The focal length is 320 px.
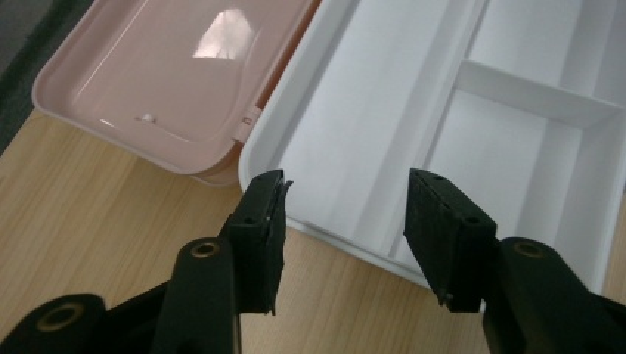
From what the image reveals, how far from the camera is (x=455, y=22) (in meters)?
0.19

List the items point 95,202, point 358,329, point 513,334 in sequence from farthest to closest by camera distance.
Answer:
point 95,202 → point 358,329 → point 513,334

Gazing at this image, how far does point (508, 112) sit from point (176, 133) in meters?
0.19

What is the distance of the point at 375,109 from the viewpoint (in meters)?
0.18

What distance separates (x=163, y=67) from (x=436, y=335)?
27.8cm

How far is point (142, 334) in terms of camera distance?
6.2 centimetres

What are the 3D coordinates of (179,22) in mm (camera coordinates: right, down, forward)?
(-97, -112, 231)

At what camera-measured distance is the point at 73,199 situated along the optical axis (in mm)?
295

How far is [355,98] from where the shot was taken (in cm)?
18.0

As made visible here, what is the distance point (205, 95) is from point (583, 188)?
213 mm

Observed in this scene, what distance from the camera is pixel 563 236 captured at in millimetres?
148

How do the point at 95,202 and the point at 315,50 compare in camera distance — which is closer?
the point at 315,50

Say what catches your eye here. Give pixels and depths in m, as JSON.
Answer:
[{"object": "white tray", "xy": [412, 117], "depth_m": 0.174}]

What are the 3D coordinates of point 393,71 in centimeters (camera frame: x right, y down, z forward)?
(4.6, -6.0, 18.2)

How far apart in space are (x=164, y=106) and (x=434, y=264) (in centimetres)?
19.4

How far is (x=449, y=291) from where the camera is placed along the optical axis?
0.253ft

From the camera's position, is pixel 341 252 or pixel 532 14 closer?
pixel 532 14

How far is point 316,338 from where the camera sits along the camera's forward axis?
246mm
